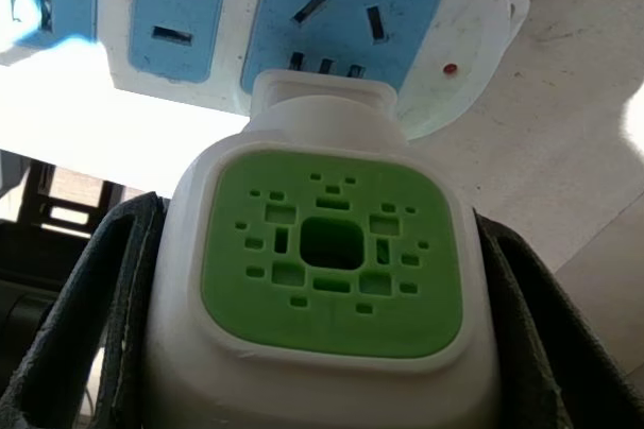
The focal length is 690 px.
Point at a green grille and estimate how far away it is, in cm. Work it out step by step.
Position in the image: (331, 272)
Edges: (206, 241), (459, 268)
Apparent size = √((459 − 206)² + (268 − 241)²) = 254 px
Physical size ≈ 3.8 cm
Depth = focal length × physical size ÷ apparent size = 690 × 3.8 ÷ 254 = 10.3 cm
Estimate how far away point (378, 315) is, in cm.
9.9
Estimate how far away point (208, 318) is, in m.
0.098
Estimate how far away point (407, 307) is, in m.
0.100
